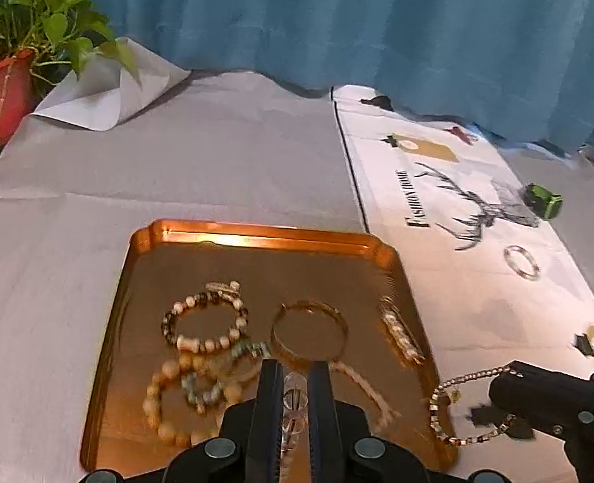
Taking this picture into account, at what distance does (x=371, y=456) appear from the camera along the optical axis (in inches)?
2.82

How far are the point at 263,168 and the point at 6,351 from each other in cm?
34.6

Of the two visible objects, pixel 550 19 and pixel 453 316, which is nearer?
pixel 453 316

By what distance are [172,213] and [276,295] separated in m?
0.15

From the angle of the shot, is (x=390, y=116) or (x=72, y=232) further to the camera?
(x=390, y=116)

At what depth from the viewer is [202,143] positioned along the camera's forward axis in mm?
497

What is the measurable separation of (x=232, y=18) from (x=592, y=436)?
70.2 centimetres

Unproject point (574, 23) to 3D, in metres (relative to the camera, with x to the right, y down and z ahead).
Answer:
(0.497, -0.406, 0.487)

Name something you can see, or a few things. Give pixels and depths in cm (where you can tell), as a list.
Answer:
- gold bangle (309, 330)
- pink-and-white bracelet (522, 262)
- copper tray (261, 235): 36.5 cm
- printed runner (476, 297): 35.6 cm
- clear-bead bracelet (294, 403)

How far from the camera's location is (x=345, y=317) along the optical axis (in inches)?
12.43

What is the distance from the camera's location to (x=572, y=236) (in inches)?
19.07

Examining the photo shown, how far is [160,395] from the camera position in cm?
23.7

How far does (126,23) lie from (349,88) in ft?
1.39

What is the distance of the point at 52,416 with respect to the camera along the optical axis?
209 millimetres

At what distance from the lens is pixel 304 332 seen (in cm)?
29.8

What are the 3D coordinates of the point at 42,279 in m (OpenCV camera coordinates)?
(-0.228, 0.030, 0.294)

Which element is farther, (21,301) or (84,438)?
(21,301)

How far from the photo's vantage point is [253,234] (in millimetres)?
364
